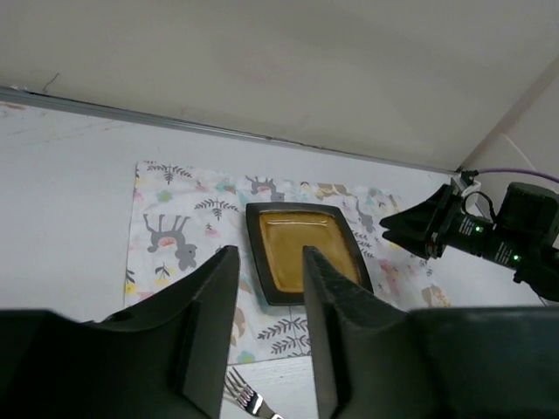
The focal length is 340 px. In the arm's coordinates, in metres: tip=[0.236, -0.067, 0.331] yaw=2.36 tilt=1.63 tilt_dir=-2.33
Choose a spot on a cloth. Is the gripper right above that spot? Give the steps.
Cloth: at (187, 209)
Where the gripper would land: (179, 416)
Offset right in the picture ≈ -0.047 m (measured parallel to the ground, though from here the point appears right of the landing spot)
Offset up in the picture ≈ 0.299 m
Picture right, in the arm's axes = (cos(yaw), sin(yaw)) = (cos(2.36), sin(2.36)) = (-0.710, 0.704)
Picture up, in the arm's axes = (-sin(yaw), cos(yaw)) = (-0.704, -0.710)
Move = offset right × picture right + offset up × picture up = -0.047 × (-0.710, 0.704) + 0.299 × (-0.704, -0.710) = (-0.177, -0.245) m
Goal = tip + move = (0.236, -0.067) + (-0.177, -0.245) = (0.059, -0.312) m
Length of the move = √((-0.177)² + (-0.245)²) = 0.302 m
Lined up (within 0.02 m)? 0.302 ≥ 0.02, so no
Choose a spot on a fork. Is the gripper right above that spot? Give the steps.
Fork: at (241, 392)
Where the gripper would land: (179, 416)
Offset right in the picture ≈ 0.068 m
Offset up in the picture ≈ 0.032 m
Picture right, in the arm's axes = (cos(yaw), sin(yaw)) = (cos(2.36), sin(2.36)) = (-0.710, 0.704)
Picture up, in the arm's axes = (-sin(yaw), cos(yaw)) = (-0.704, -0.710)
Move = offset right × picture right + offset up × picture up = 0.068 × (-0.710, 0.704) + 0.032 × (-0.704, -0.710) = (-0.071, 0.025) m
Goal = tip + move = (0.236, -0.067) + (-0.071, 0.025) = (0.165, -0.042) m
Length of the move = √((-0.071)² + 0.025²) = 0.075 m
Lined up (within 0.02 m)? 0.075 ≥ 0.02, so no
